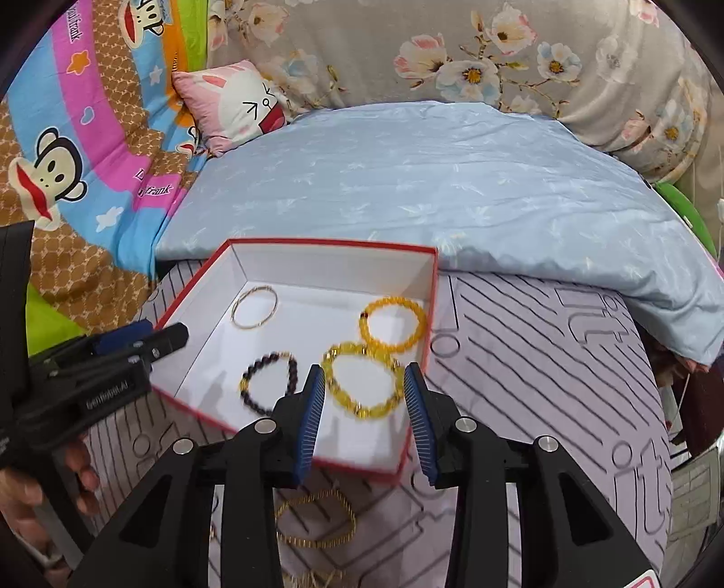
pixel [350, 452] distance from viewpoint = 7.3 in.
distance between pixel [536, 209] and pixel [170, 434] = 20.4 in.
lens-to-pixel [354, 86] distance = 30.4 in.
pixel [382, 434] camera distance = 7.6 in.
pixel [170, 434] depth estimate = 7.8 in.
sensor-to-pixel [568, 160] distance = 19.9 in.
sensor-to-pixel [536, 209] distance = 12.9 in.
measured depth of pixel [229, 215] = 15.1 in.
